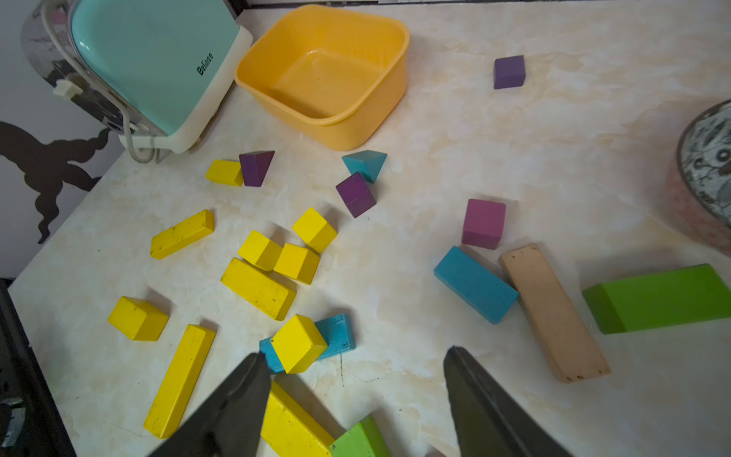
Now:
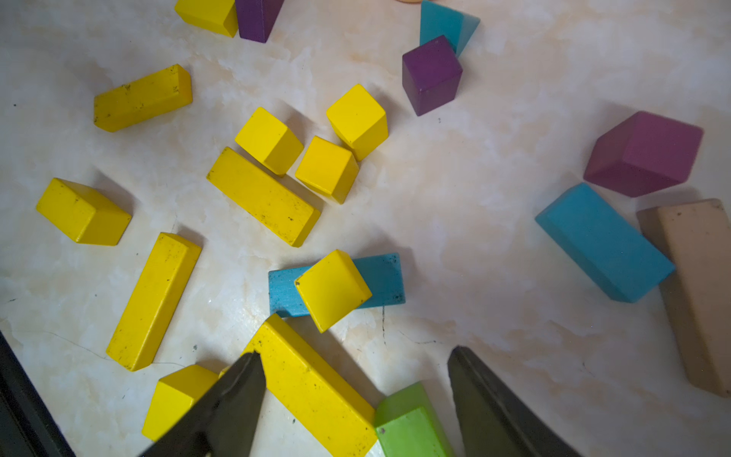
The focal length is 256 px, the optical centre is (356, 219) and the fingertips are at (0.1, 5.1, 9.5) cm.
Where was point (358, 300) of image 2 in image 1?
[317, 350]
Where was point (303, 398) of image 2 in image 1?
[281, 434]
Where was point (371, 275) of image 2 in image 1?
[327, 331]
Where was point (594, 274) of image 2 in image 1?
[475, 307]
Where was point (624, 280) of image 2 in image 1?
[490, 308]
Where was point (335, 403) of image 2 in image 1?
[304, 434]
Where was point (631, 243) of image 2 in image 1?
[488, 281]
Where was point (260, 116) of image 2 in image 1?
[253, 235]
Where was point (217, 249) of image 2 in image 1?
[227, 332]
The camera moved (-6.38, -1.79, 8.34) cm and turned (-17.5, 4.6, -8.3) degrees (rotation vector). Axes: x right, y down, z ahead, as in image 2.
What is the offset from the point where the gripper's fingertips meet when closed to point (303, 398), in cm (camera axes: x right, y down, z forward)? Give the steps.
Same point in image 1: (281, 434)
Lens distortion: small
With the camera's turn undone = (281, 434) rotated by (17.5, -4.6, 8.3) degrees = (252, 317)
Parallax in y = 317 − 398 = -81 px
Pixels from centre = 317 − 219 = 98 px
Depth = (focal length × move down − pixels from centre × move ahead) ÷ parallax = (256 × (-1.79) − 98 × 8.34) ÷ (-81) = (-458.24 − 817.32) ÷ (-81) = -1275.56 ÷ (-81) = 15.7 cm
Right of the camera ≈ -3.3 cm
Down from the camera ≈ 10.2 cm
Offset = (right, down, depth) − fingertips = (-3.3, 10.2, 15.7) − (0.1, 5.1, 9.5) = (-3.4, 5.1, 6.2) cm
Would the fingertips close on that exact spot? no
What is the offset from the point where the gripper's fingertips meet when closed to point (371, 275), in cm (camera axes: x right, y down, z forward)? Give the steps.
Same point in image 1: (327, 331)
Lens distortion: small
With the camera's turn undone = (327, 331) rotated by (17.5, -4.6, 8.3) degrees = (299, 241)
Parallax in x = 299 − 371 = -72 px
Pixels from centre = 299 − 356 = -57 px
Depth = (focal length × move right − pixels from centre × move ahead) ÷ parallax = (256 × (-6.38) − (-57) × 8.34) ÷ (-72) = (-1633.28 − (-475.38)) ÷ (-72) = -1157.9 ÷ (-72) = 16.1 cm
Right of the camera ≈ 1.0 cm
Down from the camera ≈ 3.2 cm
Offset = (right, down, depth) − fingertips = (1.0, 3.2, 16.1) − (0.1, 5.1, 9.5) = (0.9, -1.9, 6.6) cm
Would the fingertips close on that exact spot? no
